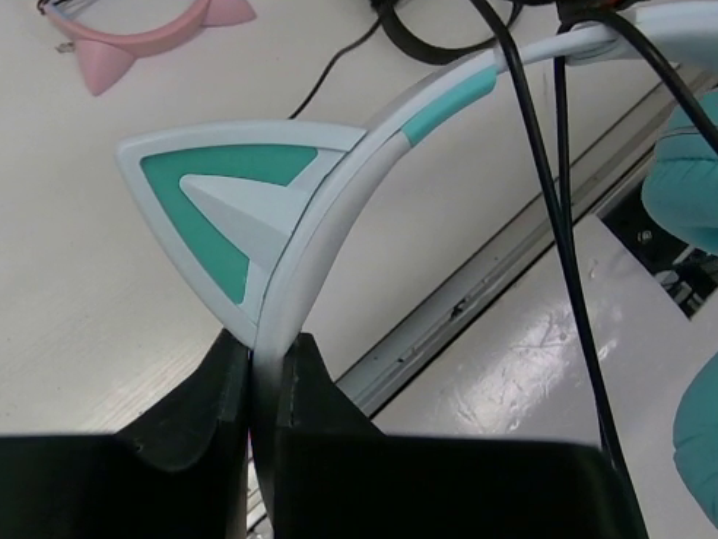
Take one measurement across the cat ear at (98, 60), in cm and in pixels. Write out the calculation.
True span ≈ 4.5 cm
Edges: (79, 41), (117, 79)
Span in the image = √((117 − 79)² + (79 − 41)²) = 54 px
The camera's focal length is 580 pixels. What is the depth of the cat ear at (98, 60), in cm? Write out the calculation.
Distance from the camera = focal length × true span / span in the image = 580 × 4.5 / 54 = 48.3 cm
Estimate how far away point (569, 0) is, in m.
0.20
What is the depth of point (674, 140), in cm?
14.2
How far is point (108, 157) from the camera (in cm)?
50.4
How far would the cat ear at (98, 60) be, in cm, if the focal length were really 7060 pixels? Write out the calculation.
Distance from the camera = focal length × true span / span in the image = 7060 × 4.5 / 54 = 588.3 cm
